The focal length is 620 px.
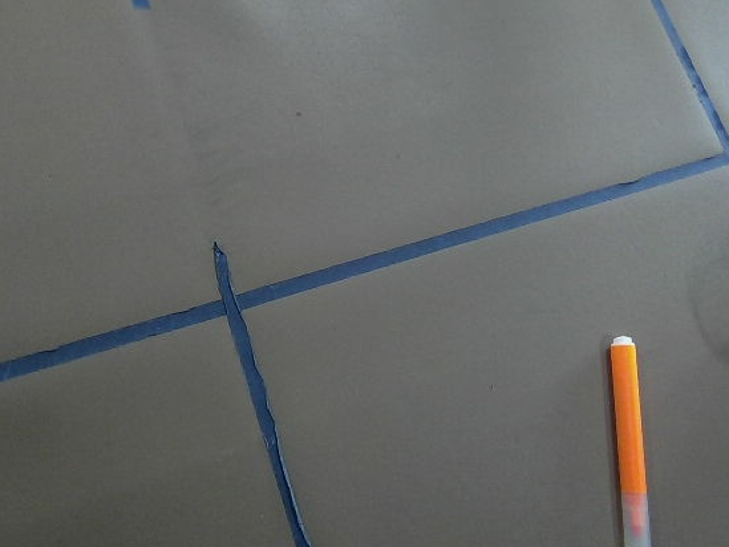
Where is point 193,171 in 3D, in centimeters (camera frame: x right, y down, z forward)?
(-10.6, -6.3, 38.1)

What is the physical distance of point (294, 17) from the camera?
0.421 m

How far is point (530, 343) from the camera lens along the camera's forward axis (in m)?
0.406

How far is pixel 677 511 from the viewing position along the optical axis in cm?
40.3

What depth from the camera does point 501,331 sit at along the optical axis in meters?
0.403

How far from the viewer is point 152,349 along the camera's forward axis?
352 millimetres

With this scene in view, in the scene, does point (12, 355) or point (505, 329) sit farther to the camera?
point (505, 329)

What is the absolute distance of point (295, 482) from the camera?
35.4cm

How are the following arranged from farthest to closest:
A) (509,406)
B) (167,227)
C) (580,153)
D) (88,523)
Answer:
(580,153), (509,406), (167,227), (88,523)

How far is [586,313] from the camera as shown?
42.0cm

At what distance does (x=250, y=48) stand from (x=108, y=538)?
30.7 cm

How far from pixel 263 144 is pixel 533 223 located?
0.191m

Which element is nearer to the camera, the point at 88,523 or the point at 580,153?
the point at 88,523

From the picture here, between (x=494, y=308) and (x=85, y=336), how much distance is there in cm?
25.0

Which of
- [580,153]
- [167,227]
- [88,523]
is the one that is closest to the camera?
[88,523]

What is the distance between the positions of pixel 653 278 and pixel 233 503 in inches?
12.59

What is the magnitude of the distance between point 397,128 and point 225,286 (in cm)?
15.9

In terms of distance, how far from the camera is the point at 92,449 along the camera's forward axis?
0.334 m

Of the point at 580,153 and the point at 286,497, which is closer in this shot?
the point at 286,497

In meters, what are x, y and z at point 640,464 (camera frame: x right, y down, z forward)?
(0.175, 0.121, 0.394)

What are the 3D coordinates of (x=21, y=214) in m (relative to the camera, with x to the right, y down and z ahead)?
(-0.197, -0.034, 0.352)

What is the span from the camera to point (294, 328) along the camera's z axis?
373 millimetres

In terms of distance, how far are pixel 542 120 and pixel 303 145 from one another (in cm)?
17.9
